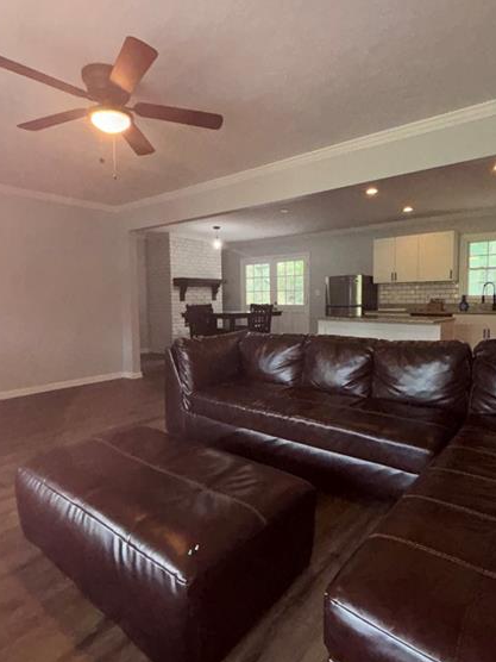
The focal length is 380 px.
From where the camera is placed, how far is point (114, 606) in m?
1.37

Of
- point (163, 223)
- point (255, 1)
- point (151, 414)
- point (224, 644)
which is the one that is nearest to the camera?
point (224, 644)

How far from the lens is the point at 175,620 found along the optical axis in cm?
115

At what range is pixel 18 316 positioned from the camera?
4760mm

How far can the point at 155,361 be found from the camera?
690 cm

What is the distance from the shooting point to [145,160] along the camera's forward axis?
3644 millimetres

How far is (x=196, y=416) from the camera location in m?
2.88

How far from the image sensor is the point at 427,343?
2.50m

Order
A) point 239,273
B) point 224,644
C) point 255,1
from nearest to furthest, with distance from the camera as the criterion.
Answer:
point 224,644 < point 255,1 < point 239,273

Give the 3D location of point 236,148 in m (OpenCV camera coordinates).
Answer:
(-0.09, -1.59, 3.30)

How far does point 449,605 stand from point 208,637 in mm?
753

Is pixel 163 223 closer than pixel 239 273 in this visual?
Yes

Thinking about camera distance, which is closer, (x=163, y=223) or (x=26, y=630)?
(x=26, y=630)

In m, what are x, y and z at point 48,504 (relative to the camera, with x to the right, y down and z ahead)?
(-0.81, 0.70, 1.63)

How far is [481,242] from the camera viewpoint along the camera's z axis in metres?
5.57

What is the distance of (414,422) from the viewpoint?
6.87ft

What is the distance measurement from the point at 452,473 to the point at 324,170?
279 centimetres

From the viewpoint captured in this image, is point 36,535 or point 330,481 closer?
point 36,535

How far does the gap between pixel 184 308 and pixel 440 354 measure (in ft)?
18.8

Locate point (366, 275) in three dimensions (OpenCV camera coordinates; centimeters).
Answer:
(219, -101, 679)

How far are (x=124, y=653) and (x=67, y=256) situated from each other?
4.71m

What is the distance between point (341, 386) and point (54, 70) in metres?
2.62

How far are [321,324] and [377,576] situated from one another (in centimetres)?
375
